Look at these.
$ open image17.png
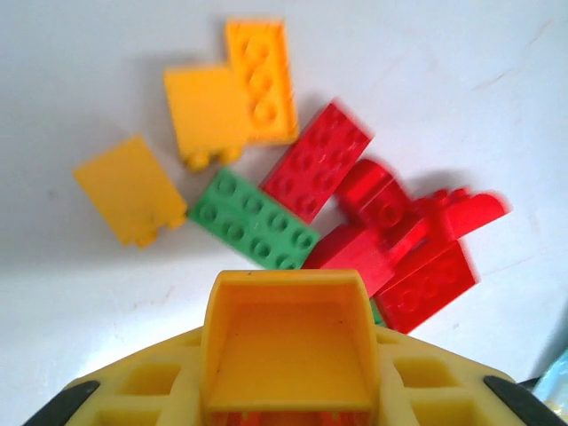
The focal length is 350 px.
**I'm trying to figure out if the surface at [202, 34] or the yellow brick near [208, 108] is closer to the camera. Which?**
the yellow brick near [208, 108]

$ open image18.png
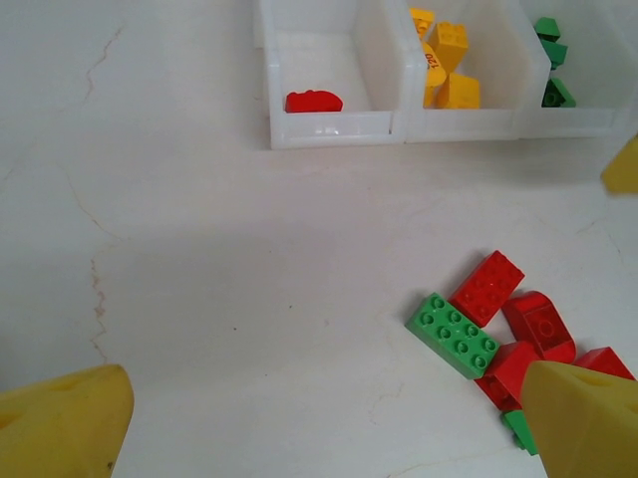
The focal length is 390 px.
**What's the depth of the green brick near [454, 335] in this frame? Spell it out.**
twenty-nine centimetres

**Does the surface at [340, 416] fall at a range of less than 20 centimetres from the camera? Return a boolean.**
false

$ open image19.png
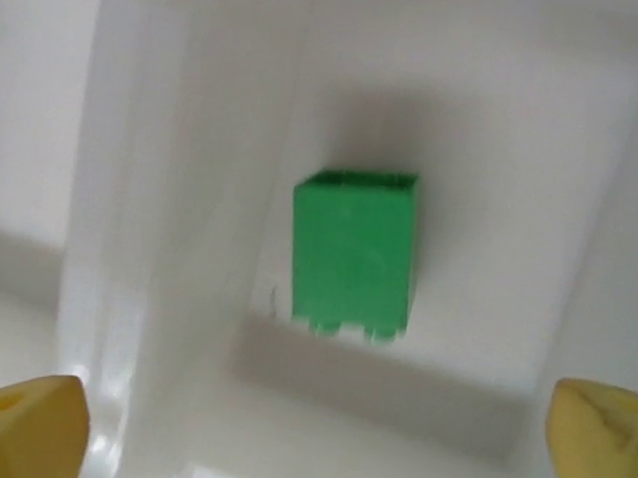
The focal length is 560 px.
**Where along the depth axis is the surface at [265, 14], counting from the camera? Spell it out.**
twelve centimetres

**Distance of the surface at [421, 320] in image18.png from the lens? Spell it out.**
twenty-nine centimetres

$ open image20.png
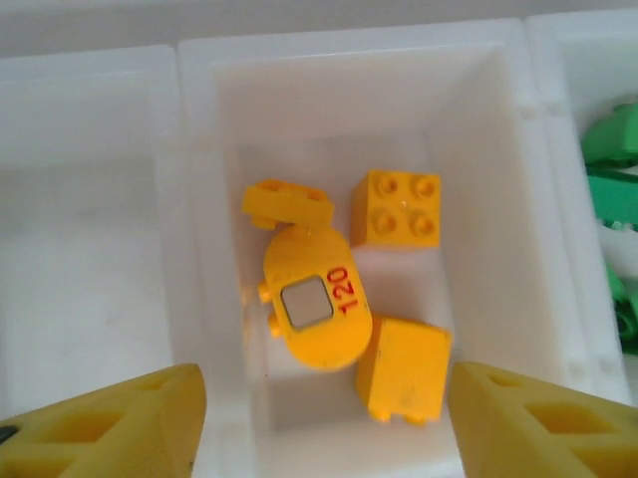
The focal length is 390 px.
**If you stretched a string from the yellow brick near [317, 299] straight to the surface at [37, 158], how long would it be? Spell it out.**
fourteen centimetres

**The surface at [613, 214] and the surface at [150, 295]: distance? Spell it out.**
twenty-three centimetres

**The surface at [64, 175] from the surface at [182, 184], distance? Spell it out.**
eleven centimetres

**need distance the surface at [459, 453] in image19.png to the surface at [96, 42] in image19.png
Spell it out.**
seventeen centimetres

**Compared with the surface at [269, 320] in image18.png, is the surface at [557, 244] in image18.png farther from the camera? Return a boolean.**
true

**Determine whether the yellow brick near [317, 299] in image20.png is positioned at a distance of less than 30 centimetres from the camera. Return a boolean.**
true

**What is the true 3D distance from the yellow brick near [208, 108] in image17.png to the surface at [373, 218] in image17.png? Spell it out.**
ten centimetres

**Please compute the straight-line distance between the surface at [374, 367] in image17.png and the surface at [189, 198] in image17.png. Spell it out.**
fourteen centimetres

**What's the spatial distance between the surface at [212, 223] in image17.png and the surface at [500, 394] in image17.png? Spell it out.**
thirteen centimetres

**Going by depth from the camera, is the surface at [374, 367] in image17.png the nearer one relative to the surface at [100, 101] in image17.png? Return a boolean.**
true

